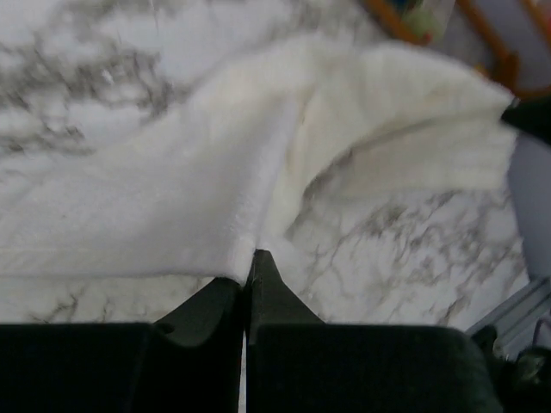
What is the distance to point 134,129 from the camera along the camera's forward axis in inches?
12.65

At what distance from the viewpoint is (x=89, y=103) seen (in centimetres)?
30.3

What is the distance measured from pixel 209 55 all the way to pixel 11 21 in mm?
164

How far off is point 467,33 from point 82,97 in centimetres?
62.3

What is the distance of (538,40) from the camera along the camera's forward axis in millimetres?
633

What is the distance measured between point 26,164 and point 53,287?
9.5 cm

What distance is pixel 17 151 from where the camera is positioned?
0.272 metres

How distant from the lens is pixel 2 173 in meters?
0.265

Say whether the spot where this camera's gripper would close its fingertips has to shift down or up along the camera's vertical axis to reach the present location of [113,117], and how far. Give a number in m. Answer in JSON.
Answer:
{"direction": "up", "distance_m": 0.096}

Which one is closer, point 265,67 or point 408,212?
point 265,67

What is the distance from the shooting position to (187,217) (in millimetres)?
316

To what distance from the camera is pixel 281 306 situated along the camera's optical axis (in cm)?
8.7

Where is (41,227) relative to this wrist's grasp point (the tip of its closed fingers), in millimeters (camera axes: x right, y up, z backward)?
(-165, 5, -126)

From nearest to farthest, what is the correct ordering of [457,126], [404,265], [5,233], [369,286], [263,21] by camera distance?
[5,233] → [457,126] → [263,21] → [369,286] → [404,265]

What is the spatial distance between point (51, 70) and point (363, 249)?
0.369 metres

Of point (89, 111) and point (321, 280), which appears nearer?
point (89, 111)

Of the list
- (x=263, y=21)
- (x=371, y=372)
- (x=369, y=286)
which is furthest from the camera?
(x=369, y=286)

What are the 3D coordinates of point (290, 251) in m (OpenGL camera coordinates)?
(0.016, -0.048, -0.395)

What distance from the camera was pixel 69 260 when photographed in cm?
28.1

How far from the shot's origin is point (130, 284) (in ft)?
1.002

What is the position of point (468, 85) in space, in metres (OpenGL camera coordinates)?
(0.139, 0.087, -0.271)

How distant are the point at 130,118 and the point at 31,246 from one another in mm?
130

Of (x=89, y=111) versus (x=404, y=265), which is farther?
(x=404, y=265)

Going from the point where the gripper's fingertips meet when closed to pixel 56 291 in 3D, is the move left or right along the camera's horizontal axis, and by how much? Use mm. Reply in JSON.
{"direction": "left", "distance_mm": 155}

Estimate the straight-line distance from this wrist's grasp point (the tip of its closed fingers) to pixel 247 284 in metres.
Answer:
0.043

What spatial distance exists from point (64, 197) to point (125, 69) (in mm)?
123

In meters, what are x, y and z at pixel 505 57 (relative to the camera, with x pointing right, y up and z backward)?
(0.410, 0.265, -0.669)
